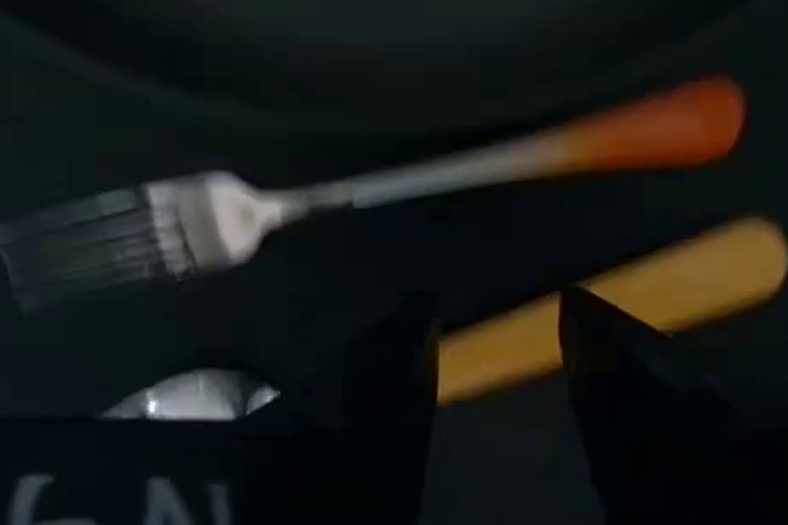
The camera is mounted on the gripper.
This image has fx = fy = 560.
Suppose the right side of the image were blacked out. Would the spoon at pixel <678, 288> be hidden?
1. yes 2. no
1
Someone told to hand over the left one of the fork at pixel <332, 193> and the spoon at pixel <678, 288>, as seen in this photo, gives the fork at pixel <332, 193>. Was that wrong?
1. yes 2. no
2
